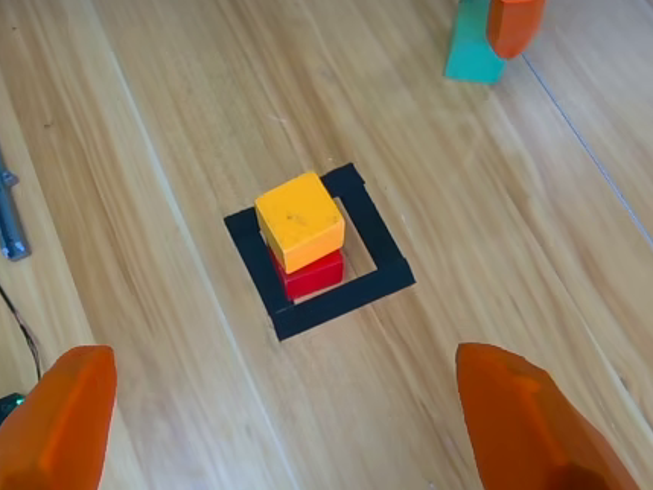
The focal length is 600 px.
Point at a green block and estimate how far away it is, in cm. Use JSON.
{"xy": [474, 61], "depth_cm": 42.6}
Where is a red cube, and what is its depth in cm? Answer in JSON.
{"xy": [326, 273], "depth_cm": 39.0}
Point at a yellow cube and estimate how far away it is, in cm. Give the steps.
Pixel: (302, 221)
Edges: (283, 186), (319, 258)
Apparent size = √((319 - 283)² + (258 - 186)²) = 80 px
Actual size ≈ 4.8 cm
Distance from the camera = focal length · actual size / apparent size = 600 · 4.8 / 80 = 36.0 cm
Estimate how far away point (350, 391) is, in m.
0.397
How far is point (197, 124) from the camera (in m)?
0.459
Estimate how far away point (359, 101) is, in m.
0.450
